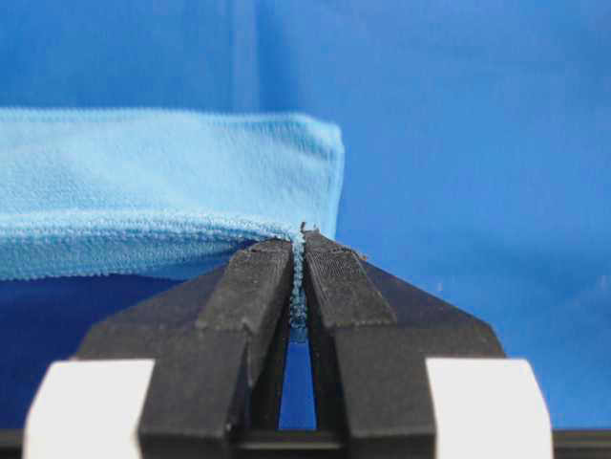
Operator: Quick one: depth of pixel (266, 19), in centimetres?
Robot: 25.8 centimetres.
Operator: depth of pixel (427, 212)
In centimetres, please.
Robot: 23.8 centimetres.
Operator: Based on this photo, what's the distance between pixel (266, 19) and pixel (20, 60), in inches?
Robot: 4.0 inches.
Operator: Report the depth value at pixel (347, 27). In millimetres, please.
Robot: 263 millimetres.
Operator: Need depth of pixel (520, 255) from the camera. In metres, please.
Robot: 0.237 metres.
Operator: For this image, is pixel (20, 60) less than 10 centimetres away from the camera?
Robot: Nope.
